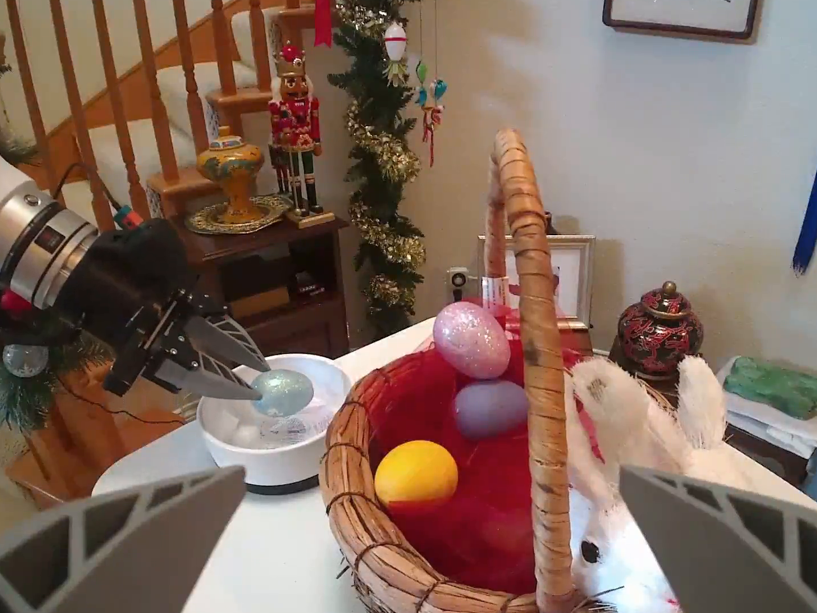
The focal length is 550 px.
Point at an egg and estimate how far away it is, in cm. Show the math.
Location: (282, 390)
Edges: (258, 395), (314, 390)
Span in the image = √((314 - 258)² + (395 - 390)²) = 56 px
Actual span ≈ 4.7 cm
Distance from the camera = focal length × actual span / span in the image = 550 × 4.7 / 56 = 46.2 cm
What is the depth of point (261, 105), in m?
1.327
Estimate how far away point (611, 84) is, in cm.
137.9
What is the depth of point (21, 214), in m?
0.358
